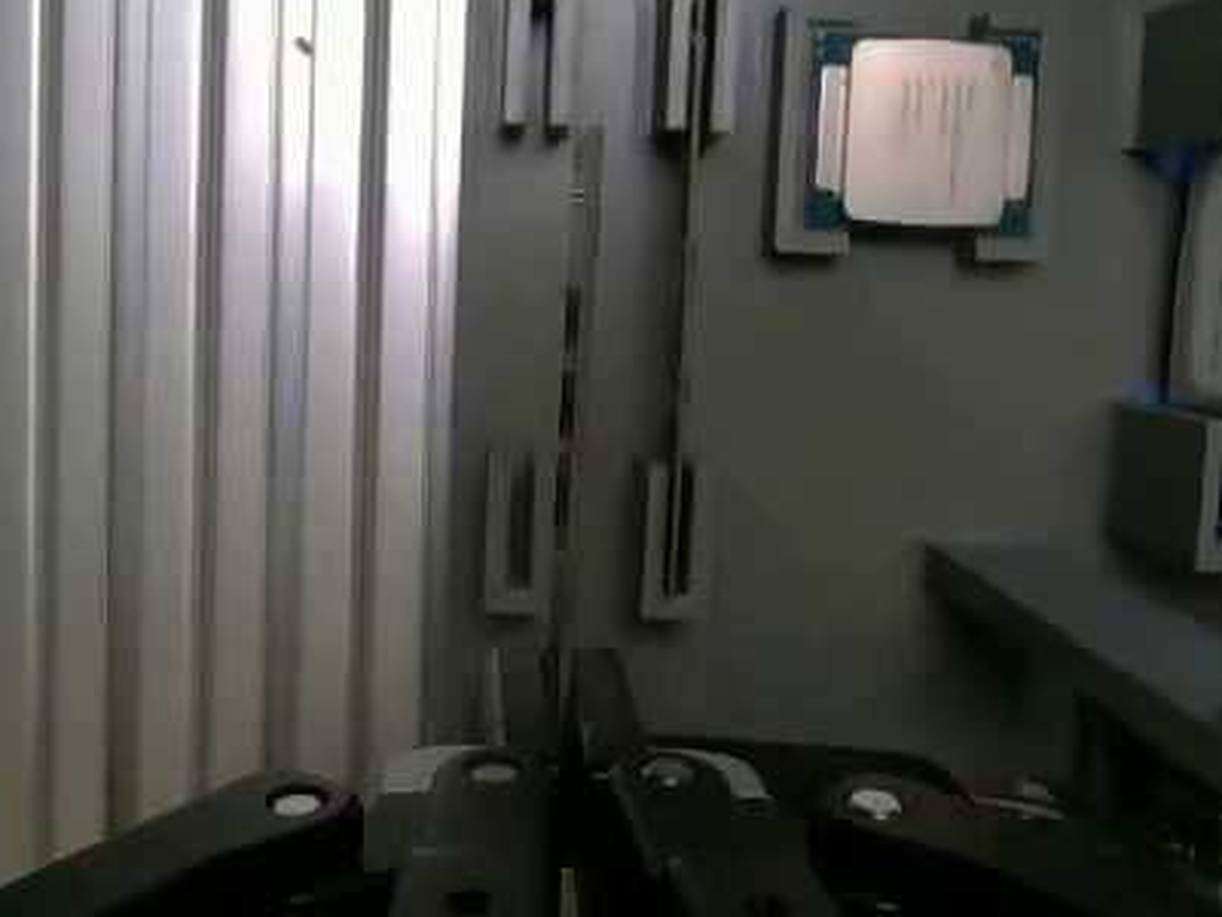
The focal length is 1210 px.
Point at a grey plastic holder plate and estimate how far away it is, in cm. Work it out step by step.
Pixel: (899, 392)
Opposite edges: (457, 324), (1155, 370)
Size in pixels = √((1155 − 457)² + (370 − 324)²) = 700 px
Physical size ≈ 17.1 cm
Distance from the camera = focal length × physical size ÷ size in pixels = 1210 × 17.1 ÷ 700 = 29.6 cm
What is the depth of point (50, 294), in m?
0.301
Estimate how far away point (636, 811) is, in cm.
10.5
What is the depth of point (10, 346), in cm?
30.0
